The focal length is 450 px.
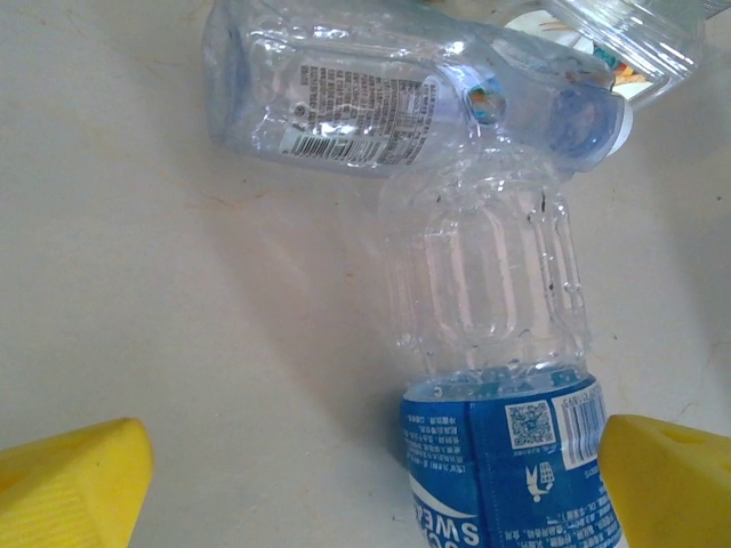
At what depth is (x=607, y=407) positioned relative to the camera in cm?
22.5

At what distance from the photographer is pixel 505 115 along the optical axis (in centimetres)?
15.0

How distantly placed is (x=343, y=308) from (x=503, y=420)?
6.7 cm

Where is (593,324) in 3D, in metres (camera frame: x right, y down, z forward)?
(0.117, 0.026, 0.230)

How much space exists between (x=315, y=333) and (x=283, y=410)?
0.027m

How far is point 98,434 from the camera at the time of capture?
0.269 ft

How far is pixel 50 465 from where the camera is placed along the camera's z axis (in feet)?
0.233

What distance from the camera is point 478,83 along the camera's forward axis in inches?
5.60

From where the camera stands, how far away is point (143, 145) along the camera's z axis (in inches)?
5.38

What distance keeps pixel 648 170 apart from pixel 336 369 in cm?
25.0

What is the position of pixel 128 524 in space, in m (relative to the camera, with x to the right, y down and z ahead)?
(-0.046, 0.049, 0.087)

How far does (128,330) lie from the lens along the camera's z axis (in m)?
0.126

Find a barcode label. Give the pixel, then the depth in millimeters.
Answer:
[366,103], 125 millimeters

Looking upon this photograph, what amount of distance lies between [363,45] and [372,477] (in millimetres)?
139

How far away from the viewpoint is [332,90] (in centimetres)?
12.1

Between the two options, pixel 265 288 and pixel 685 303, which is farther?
pixel 685 303

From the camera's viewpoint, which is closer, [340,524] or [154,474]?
[154,474]

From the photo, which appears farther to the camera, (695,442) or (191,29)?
(191,29)
